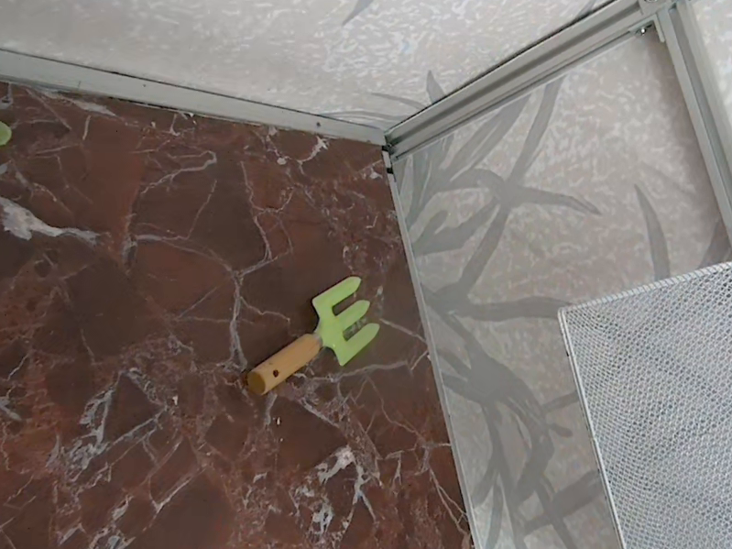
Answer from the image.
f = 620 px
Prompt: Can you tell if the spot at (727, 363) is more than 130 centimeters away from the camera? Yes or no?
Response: no

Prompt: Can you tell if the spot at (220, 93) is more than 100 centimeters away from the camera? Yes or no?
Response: no

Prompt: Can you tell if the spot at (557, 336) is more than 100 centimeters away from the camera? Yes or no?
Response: no

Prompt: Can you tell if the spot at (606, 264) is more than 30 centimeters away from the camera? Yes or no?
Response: yes

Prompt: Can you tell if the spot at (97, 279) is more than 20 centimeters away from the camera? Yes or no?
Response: yes

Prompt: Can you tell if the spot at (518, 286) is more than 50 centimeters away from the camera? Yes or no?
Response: yes

